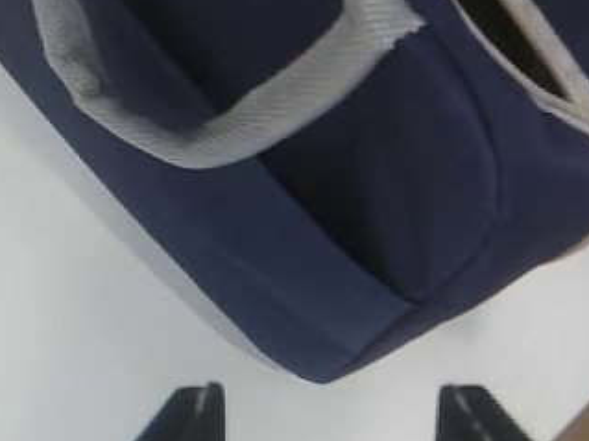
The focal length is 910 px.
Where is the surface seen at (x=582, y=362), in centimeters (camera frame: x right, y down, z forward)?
(14.4, 7.1, 45.3)

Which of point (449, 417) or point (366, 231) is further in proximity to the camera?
point (366, 231)

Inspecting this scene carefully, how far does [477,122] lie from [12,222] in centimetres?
26.9

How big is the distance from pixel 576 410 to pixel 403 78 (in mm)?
310

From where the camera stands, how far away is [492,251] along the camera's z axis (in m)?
0.204

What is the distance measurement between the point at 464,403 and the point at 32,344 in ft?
0.995

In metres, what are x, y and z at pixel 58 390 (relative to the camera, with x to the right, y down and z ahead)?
(-0.097, 0.070, 0.379)

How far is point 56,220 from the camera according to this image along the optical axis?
40.1 cm

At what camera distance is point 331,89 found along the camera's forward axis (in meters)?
0.183

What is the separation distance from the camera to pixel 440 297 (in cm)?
22.6

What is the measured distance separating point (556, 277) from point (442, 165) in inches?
11.57

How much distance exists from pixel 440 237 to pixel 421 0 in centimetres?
5.7

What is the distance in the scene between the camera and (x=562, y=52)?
0.200 m

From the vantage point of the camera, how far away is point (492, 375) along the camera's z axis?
1.435 feet

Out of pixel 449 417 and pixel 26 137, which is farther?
pixel 26 137

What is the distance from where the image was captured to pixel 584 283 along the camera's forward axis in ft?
1.533

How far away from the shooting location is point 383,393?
1.371ft

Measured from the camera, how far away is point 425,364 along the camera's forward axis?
1.405ft

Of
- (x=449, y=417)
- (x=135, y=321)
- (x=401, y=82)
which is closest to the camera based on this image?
(x=449, y=417)

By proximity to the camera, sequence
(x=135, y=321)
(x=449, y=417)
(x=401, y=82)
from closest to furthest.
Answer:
(x=449, y=417) → (x=401, y=82) → (x=135, y=321)

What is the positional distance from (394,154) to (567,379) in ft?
0.941

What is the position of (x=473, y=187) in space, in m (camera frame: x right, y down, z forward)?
(0.038, -0.007, 0.190)

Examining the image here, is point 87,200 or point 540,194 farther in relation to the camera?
point 87,200
